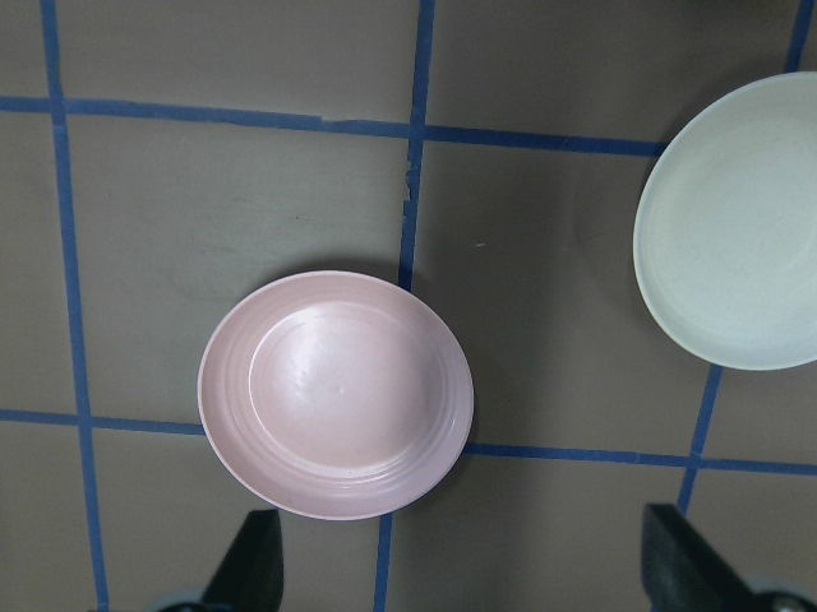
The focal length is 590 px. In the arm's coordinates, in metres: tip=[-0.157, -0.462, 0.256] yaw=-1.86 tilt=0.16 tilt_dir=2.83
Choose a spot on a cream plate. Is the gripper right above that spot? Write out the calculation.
Cream plate: at (734, 223)
Where the gripper would land: (432, 280)
Error right in the image ≈ 0.212 m
Error up in the image ≈ 0.039 m
Image right, in the arm's axes = (cos(yaw), sin(yaw)) = (cos(-1.86), sin(-1.86)) = (-0.285, -0.958)
Image up, in the arm's axes = (-sin(yaw), cos(yaw)) = (0.958, -0.285)
Move = error right * image right + error up * image up = 0.212 * (-0.285, -0.958) + 0.039 * (0.958, -0.285) = (-0.023, -0.214) m
New position = tip + move = (-0.157, -0.462) + (-0.023, -0.214) = (-0.180, -0.676) m
Length of the move = sqrt((-0.023)^2 + (-0.214)^2) = 0.215 m
Lined up (within 0.02 m)? 0.215 >= 0.02, so no
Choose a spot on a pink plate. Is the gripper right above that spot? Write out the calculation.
Pink plate: at (335, 397)
Where the gripper would land: (432, 280)
Error right in the image ≈ -0.075 m
Error up in the image ≈ -0.090 m
Image right, in the arm's axes = (cos(yaw), sin(yaw)) = (cos(-1.86), sin(-1.86)) = (-0.285, -0.958)
Image up, in the arm's axes = (-sin(yaw), cos(yaw)) = (0.958, -0.285)
Move = error right * image right + error up * image up = -0.075 * (-0.285, -0.958) + (-0.090) * (0.958, -0.285) = (-0.065, 0.097) m
New position = tip + move = (-0.157, -0.462) + (-0.065, 0.097) = (-0.222, -0.365) m
Length of the move = sqrt((-0.065)^2 + 0.097^2) = 0.117 m
Lined up (within 0.02 m)? 0.117 >= 0.02, so no
